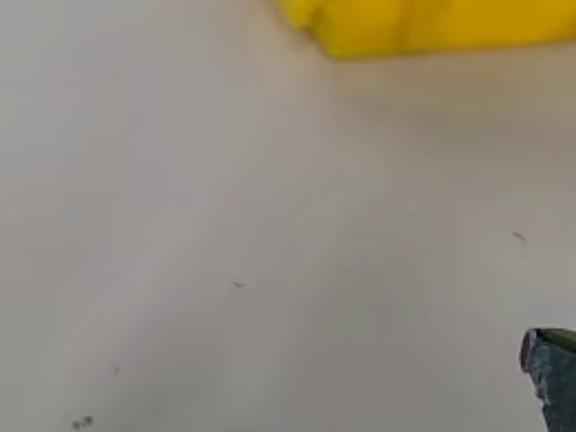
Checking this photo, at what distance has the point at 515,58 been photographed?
1.265ft

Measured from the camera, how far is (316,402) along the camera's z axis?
23.0 cm

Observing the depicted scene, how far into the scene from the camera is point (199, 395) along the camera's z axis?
0.745ft

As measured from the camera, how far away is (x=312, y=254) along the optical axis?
0.275 m

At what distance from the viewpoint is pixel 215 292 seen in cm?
25.7

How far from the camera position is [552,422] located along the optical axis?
100 millimetres

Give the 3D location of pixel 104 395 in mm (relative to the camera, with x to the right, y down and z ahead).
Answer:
(-48, 47, 223)

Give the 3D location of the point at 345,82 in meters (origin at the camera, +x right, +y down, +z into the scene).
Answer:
(0.022, -0.052, 0.355)

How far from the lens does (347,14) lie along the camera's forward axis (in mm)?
347

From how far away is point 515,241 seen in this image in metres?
0.294

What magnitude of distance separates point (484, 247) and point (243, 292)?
0.083 metres

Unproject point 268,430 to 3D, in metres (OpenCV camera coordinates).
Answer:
(-0.005, 0.055, 0.221)

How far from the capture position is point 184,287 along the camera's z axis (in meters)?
0.257
